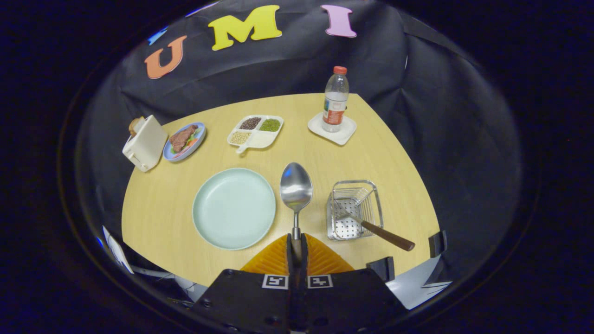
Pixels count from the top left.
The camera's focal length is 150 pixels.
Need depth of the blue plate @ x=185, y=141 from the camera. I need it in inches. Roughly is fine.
17 inches
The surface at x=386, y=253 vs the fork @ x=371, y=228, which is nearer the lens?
The fork @ x=371, y=228
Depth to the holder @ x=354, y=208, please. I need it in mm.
283 millimetres
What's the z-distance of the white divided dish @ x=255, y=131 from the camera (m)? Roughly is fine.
0.44 metres
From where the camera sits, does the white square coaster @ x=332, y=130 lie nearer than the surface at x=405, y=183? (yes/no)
No
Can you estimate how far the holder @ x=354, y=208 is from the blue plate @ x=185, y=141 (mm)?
593 millimetres
